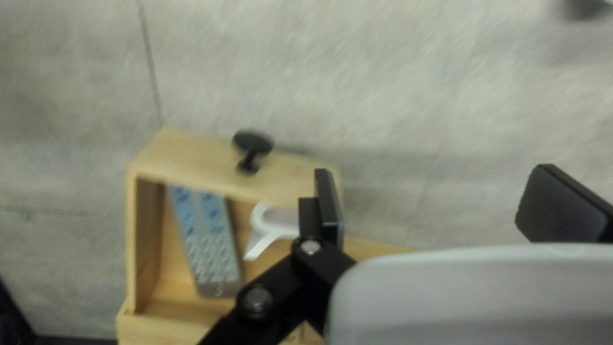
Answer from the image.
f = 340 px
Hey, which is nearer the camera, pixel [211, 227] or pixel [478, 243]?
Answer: Pixel [211, 227].
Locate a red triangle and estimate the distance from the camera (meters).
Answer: Not found.
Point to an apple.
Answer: Can't see any apple.
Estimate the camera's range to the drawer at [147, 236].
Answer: ~0.297 m.
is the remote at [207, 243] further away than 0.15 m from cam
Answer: Yes.
